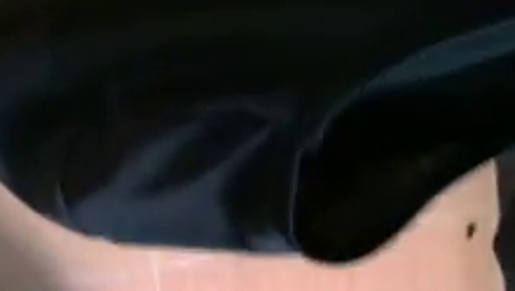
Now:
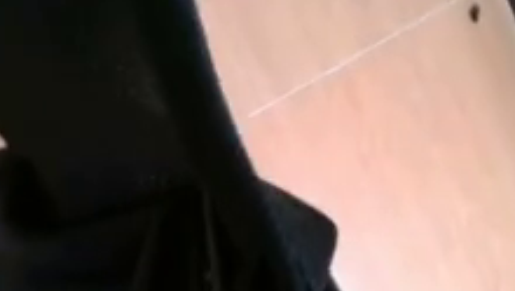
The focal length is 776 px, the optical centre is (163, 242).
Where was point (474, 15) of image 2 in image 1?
[469, 231]
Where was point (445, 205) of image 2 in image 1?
out of view
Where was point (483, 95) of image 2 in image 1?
out of view
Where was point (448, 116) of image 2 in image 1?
out of view
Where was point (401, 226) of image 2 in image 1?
out of view
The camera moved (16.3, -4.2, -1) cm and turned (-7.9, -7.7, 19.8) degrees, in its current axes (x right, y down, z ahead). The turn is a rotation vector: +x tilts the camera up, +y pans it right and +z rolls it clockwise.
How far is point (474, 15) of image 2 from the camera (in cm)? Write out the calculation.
Same point in image 1: (469, 231)
Lens distortion: small
With the camera's turn undone = (469, 231) rotated by (7.9, 7.7, -19.8) degrees = (560, -11)
Parallax in x = 560 − 474 = 86 px
Pixels from centre = 560 − 163 = 397 px
Depth = (focal length × move right − pixels from centre × move ahead) ÷ parallax = (776 × 16.3 − 397 × (-1)) ÷ 86 = (12648.8 − (-397)) ÷ 86 = 13045.8 ÷ 86 = 151.7 cm
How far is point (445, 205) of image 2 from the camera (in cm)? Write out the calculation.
Same point in image 1: out of view, so can't triangulate
Estimated depth ≈ 148.3 cm
